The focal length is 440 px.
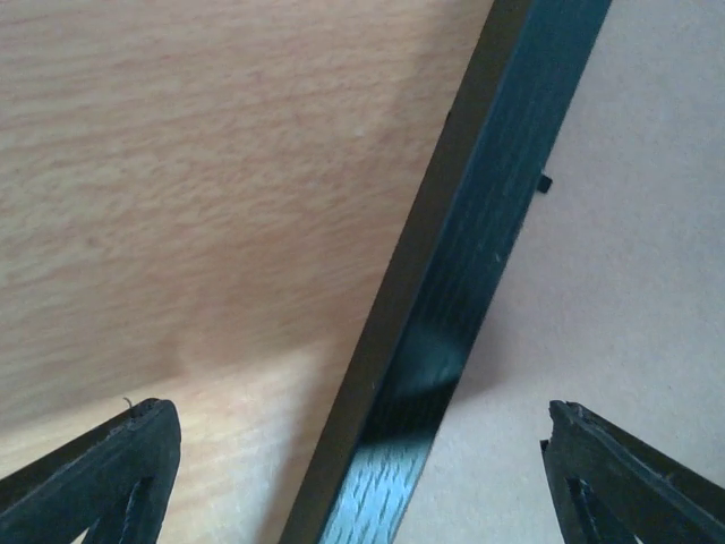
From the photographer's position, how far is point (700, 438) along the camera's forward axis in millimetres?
143

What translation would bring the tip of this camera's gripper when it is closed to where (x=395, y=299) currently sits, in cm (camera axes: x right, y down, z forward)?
(0.8, -2.6, 1.3)

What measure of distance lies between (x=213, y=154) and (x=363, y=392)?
0.224 feet

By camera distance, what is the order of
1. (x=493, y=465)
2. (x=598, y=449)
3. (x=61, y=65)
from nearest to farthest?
(x=598, y=449)
(x=61, y=65)
(x=493, y=465)

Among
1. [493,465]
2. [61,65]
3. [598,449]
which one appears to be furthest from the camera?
[493,465]

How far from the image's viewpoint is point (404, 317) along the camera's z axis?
0.10m

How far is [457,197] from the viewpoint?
99 millimetres

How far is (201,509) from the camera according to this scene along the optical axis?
118 millimetres

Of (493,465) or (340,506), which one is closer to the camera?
(340,506)

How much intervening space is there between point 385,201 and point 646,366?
0.10 meters

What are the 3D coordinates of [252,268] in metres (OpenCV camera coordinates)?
(-0.027, 0.000, 0.114)

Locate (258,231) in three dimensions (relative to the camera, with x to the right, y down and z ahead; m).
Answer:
(-0.025, -0.009, 0.113)

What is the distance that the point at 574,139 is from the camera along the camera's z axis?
0.12 metres

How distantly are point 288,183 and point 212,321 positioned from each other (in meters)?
0.04

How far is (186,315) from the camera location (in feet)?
0.36

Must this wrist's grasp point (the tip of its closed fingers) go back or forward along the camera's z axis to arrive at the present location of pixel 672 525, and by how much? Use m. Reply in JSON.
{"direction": "back", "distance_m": 0.038}

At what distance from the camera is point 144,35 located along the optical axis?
0.333 ft

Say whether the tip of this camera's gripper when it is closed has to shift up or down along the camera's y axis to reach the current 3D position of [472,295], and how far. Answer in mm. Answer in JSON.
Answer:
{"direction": "up", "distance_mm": 28}

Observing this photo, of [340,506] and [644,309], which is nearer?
[340,506]

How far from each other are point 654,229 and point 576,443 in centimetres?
8.3

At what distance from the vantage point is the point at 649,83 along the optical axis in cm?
12.7

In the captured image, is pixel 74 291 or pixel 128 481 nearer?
pixel 128 481

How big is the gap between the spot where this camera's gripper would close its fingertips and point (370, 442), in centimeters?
1.0

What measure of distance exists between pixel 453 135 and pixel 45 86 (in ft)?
0.31

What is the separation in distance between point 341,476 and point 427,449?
0.84 inches

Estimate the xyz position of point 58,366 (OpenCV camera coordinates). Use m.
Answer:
(-0.072, 0.024, 0.106)

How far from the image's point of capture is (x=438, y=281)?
3.95 inches
